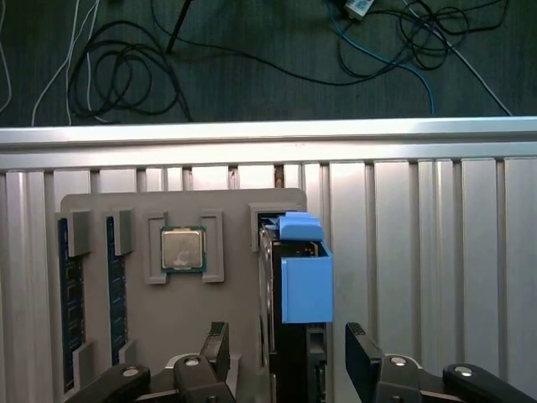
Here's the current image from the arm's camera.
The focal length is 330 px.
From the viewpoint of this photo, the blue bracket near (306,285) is 5 inches away.
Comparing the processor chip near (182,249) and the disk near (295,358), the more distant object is the processor chip.
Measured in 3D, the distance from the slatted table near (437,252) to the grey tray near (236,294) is 7 inches.
